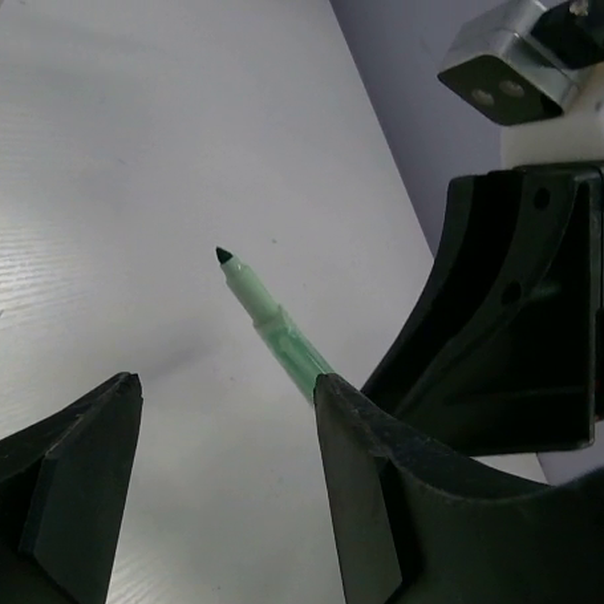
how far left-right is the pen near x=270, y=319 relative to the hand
Right: 1.4 cm.
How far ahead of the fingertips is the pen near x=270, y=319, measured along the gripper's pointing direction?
Approx. 3.9 cm.
